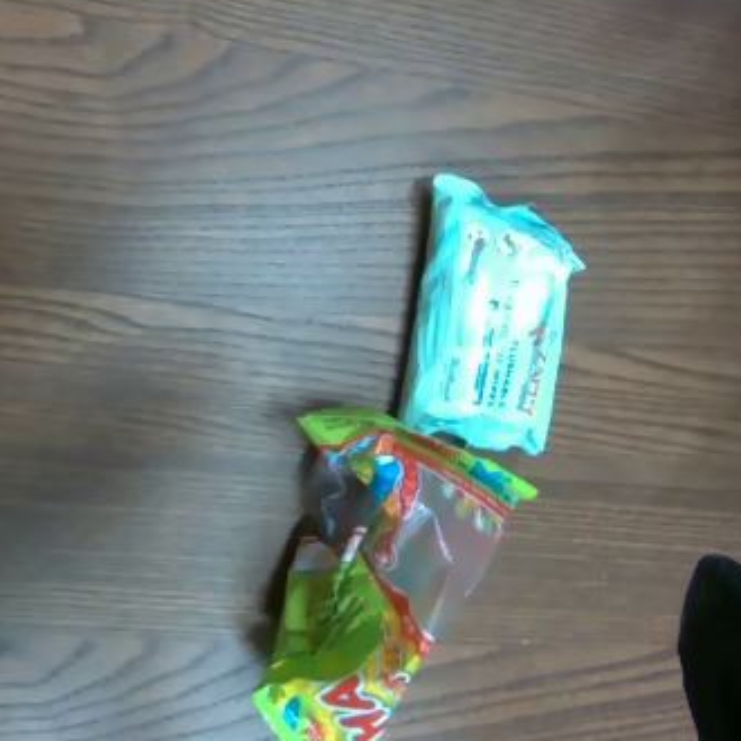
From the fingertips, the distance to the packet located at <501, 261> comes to 11 in.
